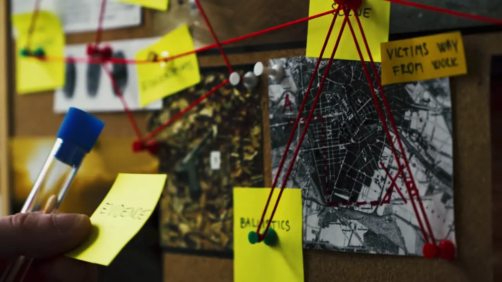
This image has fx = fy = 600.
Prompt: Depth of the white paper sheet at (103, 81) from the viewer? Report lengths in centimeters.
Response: Somewhere near 67.4 centimeters.

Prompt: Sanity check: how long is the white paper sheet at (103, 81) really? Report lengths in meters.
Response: Roughly 0.140 meters at its longest.

